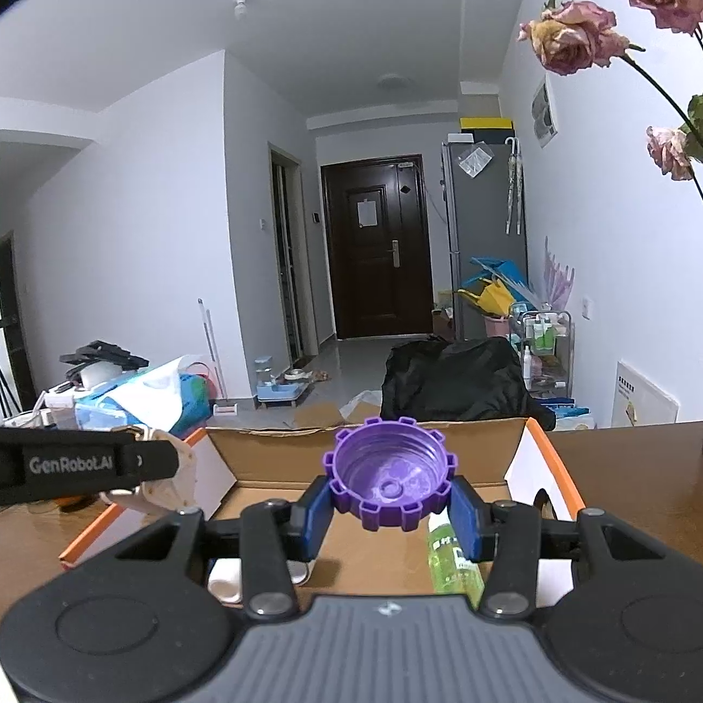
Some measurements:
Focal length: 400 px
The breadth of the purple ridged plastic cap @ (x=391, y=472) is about 4.5 centimeters.
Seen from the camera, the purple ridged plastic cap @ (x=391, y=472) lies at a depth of 15.7 centimeters.
